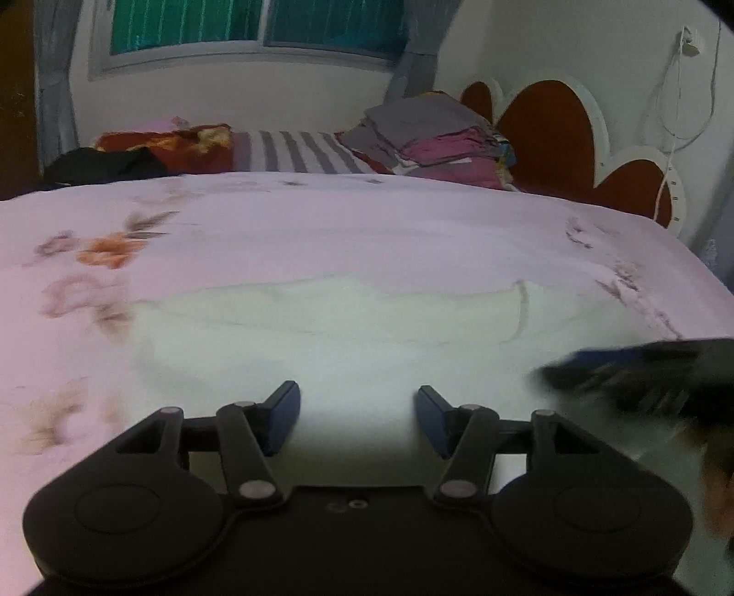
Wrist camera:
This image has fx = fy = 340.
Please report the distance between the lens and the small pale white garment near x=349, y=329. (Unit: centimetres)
20.4 cm
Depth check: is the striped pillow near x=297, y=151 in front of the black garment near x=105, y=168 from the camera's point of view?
no
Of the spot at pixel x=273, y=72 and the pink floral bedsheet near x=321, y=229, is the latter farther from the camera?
no
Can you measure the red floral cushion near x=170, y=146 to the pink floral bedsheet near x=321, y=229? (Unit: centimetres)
98.4 cm
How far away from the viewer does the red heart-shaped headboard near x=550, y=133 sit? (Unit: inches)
43.9 in
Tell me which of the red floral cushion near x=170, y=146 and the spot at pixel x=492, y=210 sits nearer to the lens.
the spot at pixel x=492, y=210
